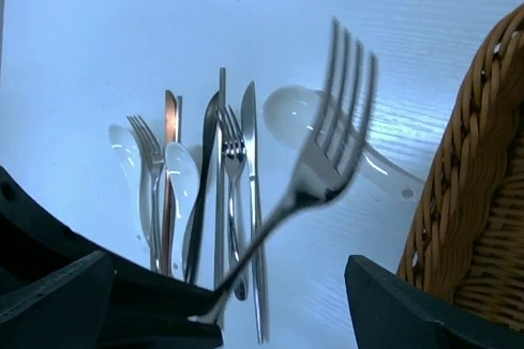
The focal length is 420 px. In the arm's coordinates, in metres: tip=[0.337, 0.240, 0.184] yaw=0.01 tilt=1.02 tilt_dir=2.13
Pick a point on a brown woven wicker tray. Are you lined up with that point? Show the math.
Brown woven wicker tray: pixel (492, 244)
Where the gripper would land if it went straight down: (399, 227)
Offset right in the image ≈ 0.055 m
Offset up in the image ≈ -0.006 m
Image right, in the arm's axes = (cos(yaw), sin(yaw)) = (cos(0.01), sin(0.01)) = (1.000, 0.010)
Image up, in the arm's axes = (-sin(yaw), cos(yaw)) = (-0.010, 1.000)
Move = offset right × image right + offset up × image up = 0.055 × (1.000, 0.010) + (-0.006) × (-0.010, 1.000) = (0.055, -0.005) m
Goal = tip + move = (0.337, 0.240) + (0.055, -0.005) = (0.392, 0.235) m
Length of the move = √(0.055² + (-0.005)²) = 0.055 m
Lined up (within 0.02 m)? 0.055 ≥ 0.02, so no
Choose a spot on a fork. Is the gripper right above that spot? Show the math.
Fork: pixel (149, 145)
Where the gripper would land if it went straight down: (399, 227)
Offset right in the image ≈ -0.251 m
Offset up in the image ≈ 0.069 m
Image right, in the arm's axes = (cos(yaw), sin(yaw)) = (cos(0.01), sin(0.01)) = (1.000, 0.010)
Image up, in the arm's axes = (-sin(yaw), cos(yaw)) = (-0.010, 1.000)
Move = offset right × image right + offset up × image up = -0.251 × (1.000, 0.010) + 0.069 × (-0.010, 1.000) = (-0.252, 0.066) m
Goal = tip + move = (0.337, 0.240) + (-0.252, 0.066) = (0.085, 0.306) m
Length of the move = √((-0.252)² + 0.066²) = 0.260 m
Lined up (within 0.02 m)? 0.260 ≥ 0.02, so no
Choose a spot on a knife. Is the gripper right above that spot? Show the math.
Knife: pixel (249, 107)
Where the gripper would land if it went straight down: (399, 227)
Offset right in the image ≈ -0.123 m
Offset up in the image ≈ 0.091 m
Image right, in the arm's axes = (cos(yaw), sin(yaw)) = (cos(0.01), sin(0.01)) = (1.000, 0.010)
Image up, in the arm's axes = (-sin(yaw), cos(yaw)) = (-0.010, 1.000)
Move = offset right × image right + offset up × image up = -0.123 × (1.000, 0.010) + 0.091 × (-0.010, 1.000) = (-0.124, 0.090) m
Goal = tip + move = (0.337, 0.240) + (-0.124, 0.090) = (0.213, 0.330) m
Length of the move = √((-0.124)² + 0.090²) = 0.153 m
Lined up (within 0.02 m)? 0.153 ≥ 0.02, so no
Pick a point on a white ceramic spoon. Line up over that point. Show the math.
White ceramic spoon: pixel (182, 169)
Where the gripper would land if it went straight down: (399, 227)
Offset right in the image ≈ -0.190 m
Offset up in the image ≈ 0.042 m
Image right, in the arm's axes = (cos(yaw), sin(yaw)) = (cos(0.01), sin(0.01)) = (1.000, 0.010)
Image up, in the arm's axes = (-sin(yaw), cos(yaw)) = (-0.010, 1.000)
Move = offset right × image right + offset up × image up = -0.190 × (1.000, 0.010) + 0.042 × (-0.010, 1.000) = (-0.190, 0.040) m
Goal = tip + move = (0.337, 0.240) + (-0.190, 0.040) = (0.147, 0.280) m
Length of the move = √((-0.190)² + 0.040²) = 0.194 m
Lined up before the move (within 0.02 m)? 0.194 ≥ 0.02, so no
